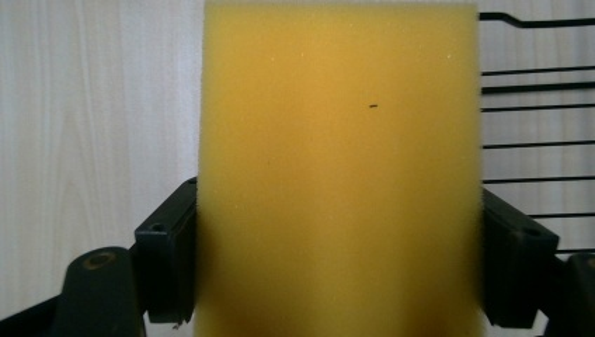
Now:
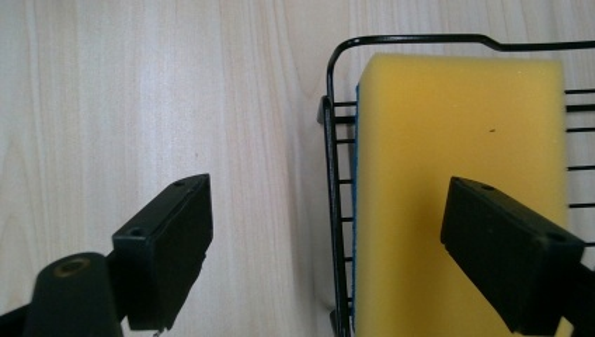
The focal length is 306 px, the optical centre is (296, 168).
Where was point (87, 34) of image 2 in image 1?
[129, 17]
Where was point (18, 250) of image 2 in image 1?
[77, 213]
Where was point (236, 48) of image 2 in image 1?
hidden
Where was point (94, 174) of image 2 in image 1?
[139, 147]
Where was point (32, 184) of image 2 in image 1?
[86, 155]
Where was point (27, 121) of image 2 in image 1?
[79, 98]
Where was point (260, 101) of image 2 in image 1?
hidden
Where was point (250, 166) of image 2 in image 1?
hidden
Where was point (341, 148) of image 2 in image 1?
hidden
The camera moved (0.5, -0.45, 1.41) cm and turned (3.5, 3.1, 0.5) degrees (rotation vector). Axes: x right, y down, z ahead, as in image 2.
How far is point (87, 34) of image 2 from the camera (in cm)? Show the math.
In image 1: (129, 17)
Lens distortion: small
Without the rotation = (129, 17) rotated by (-3.5, -3.1, -0.5) degrees = (111, 37)
Parallax in x = 111 - 87 = 24 px
Pixels from centre = 111 - 296 = -185 px
Depth = (focal length * move right - pixels from centre * move ahead) / parallax = (306 * 0.5 - (-185) * 1.41) / 24 = (153 - (-260.85)) / 24 = 413.85 / 24 = 17.2 cm
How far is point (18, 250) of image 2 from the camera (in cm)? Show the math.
In image 1: (77, 213)
Lens distortion: small
Without the rotation = (77, 213) rotated by (-3.5, -3.1, -0.5) degrees = (49, 237)
Parallax in x = 49 - 18 = 31 px
Pixels from centre = 49 - 296 = -247 px
Depth = (focal length * move right - pixels from centre * move ahead) / parallax = (306 * 0.5 - (-247) * 1.41) / 31 = (153 - (-348.27)) / 31 = 501.27 / 31 = 16.2 cm
